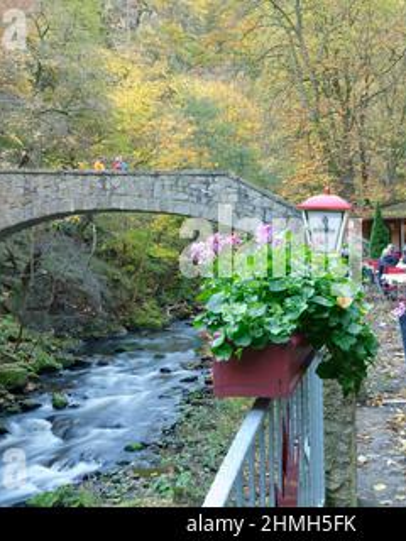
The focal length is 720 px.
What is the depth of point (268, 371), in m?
2.22
